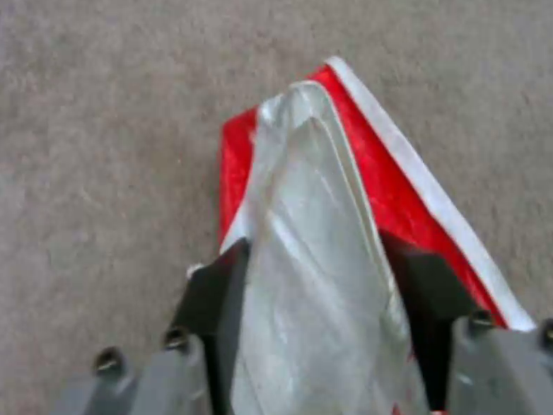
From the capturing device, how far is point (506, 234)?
5.89 inches

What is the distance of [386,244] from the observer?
10.6 centimetres

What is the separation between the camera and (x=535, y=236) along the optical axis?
150 mm

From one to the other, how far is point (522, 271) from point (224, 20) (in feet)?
0.55

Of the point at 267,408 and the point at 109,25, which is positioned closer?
the point at 267,408

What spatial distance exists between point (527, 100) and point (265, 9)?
0.475ft

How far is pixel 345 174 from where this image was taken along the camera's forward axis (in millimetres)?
114

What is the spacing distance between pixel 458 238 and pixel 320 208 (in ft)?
0.20

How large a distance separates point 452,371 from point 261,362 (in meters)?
0.06

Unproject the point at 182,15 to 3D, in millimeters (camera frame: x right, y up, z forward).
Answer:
(-49, 76, 188)

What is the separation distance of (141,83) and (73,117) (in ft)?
0.10

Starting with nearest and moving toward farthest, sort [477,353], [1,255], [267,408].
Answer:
[477,353]
[267,408]
[1,255]

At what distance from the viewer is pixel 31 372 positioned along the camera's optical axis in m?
0.12

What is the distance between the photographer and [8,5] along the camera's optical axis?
0.600 ft

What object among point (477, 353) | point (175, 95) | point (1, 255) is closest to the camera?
point (477, 353)

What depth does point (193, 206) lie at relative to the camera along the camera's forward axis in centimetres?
14.6

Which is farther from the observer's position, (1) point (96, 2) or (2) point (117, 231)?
(1) point (96, 2)

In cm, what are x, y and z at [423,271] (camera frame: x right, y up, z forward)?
(3.9, -1.3, 9.0)

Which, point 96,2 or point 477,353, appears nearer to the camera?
point 477,353

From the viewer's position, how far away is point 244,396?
0.11 metres

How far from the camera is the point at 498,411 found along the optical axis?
6.2 cm

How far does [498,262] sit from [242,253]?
0.364 ft

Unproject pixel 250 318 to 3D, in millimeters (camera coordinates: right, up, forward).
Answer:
(-8, -28, 115)
